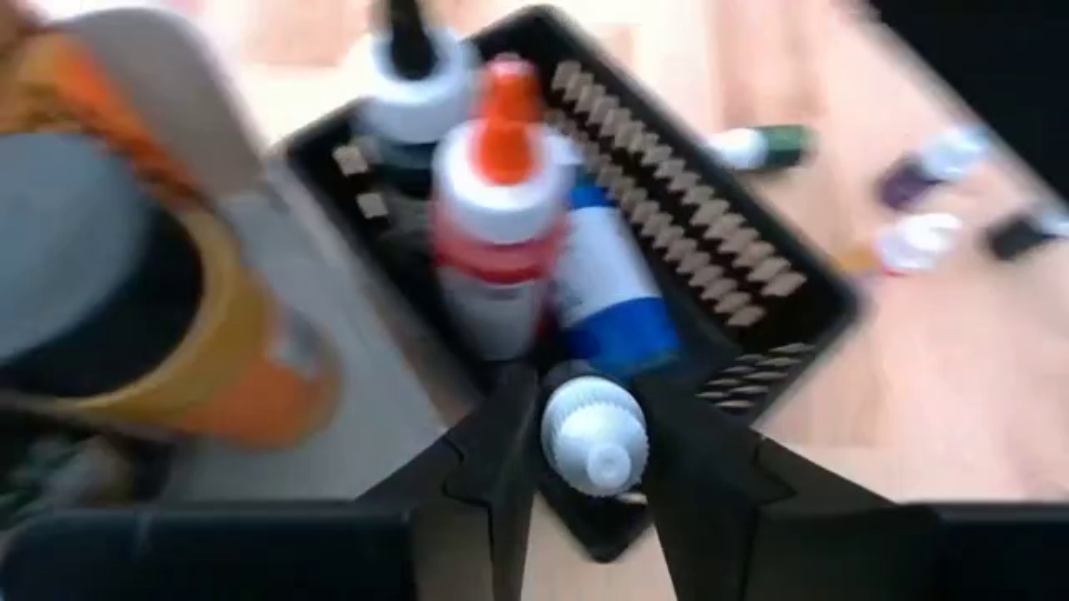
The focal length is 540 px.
In the real world, how wide is the white cap at <595, 448>? Use centimeters. Return JSON.
Answer: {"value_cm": 1.7}
distance from camera to the white cap at <595, 448>? Use centimeters. Return JSON.
Answer: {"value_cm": 8.0}
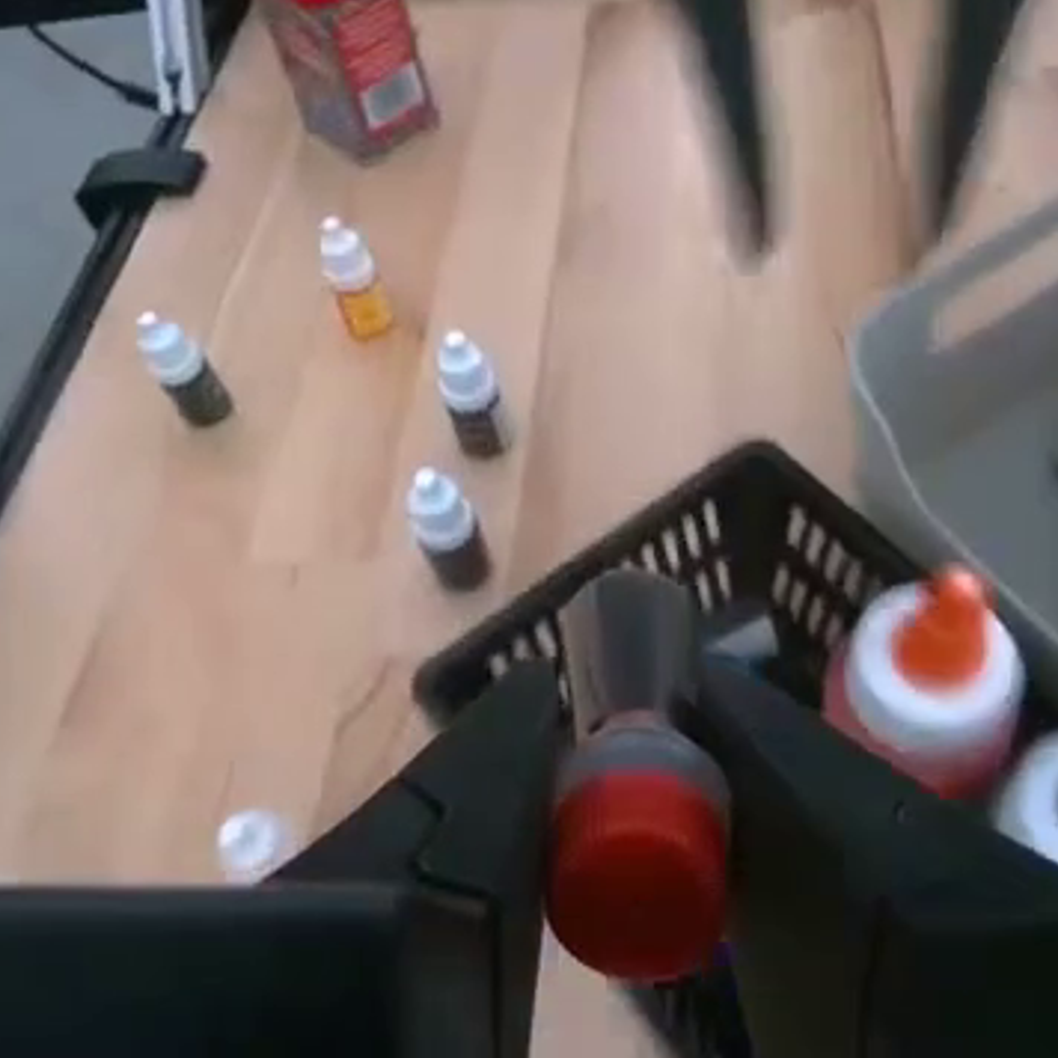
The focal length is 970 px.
In the real world, how wide is the red cap at <634, 884>? Use centimeters. Return JSON.
Answer: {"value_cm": 1.4}
distance from camera to the red cap at <634, 884>? Use centimeters. Return JSON.
Answer: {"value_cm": 8.0}
